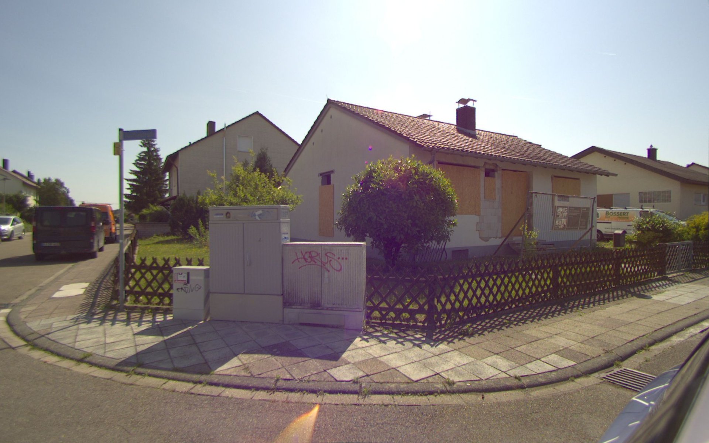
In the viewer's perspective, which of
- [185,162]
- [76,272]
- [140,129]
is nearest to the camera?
[140,129]

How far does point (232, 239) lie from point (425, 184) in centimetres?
443

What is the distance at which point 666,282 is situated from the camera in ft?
27.8

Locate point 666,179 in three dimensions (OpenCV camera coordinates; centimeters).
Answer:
(2062, -236, 2386)

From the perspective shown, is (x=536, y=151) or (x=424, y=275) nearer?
(x=424, y=275)

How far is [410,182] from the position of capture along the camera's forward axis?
8065mm

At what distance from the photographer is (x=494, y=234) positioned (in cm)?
1308

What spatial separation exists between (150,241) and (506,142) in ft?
62.2

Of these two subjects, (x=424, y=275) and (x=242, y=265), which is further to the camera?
(x=424, y=275)

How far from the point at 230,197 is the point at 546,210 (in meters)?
12.3

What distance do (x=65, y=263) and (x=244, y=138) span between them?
19.9 meters

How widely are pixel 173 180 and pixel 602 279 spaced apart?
109ft

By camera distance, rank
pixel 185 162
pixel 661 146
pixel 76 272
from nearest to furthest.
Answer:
pixel 76 272
pixel 185 162
pixel 661 146

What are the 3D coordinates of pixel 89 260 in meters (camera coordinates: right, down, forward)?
(-9.49, 1.52, 13.36)

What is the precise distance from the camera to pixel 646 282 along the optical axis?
330 inches

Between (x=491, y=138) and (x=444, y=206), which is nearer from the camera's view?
(x=444, y=206)

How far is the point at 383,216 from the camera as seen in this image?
25.3ft

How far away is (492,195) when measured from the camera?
13.0m

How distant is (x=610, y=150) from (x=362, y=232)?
2540 cm

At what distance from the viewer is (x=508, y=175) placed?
45.9 ft

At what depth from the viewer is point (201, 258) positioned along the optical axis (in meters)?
5.74

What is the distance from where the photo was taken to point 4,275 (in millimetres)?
9857

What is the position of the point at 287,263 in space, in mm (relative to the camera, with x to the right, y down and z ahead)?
(-858, 616, 5048)
